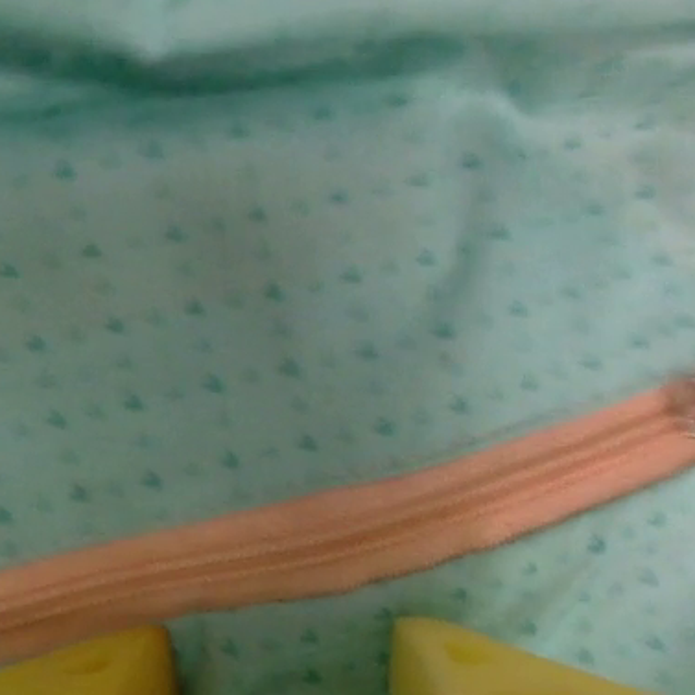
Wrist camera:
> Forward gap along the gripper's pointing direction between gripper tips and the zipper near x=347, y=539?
0.7 cm.
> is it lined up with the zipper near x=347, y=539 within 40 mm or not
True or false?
True.
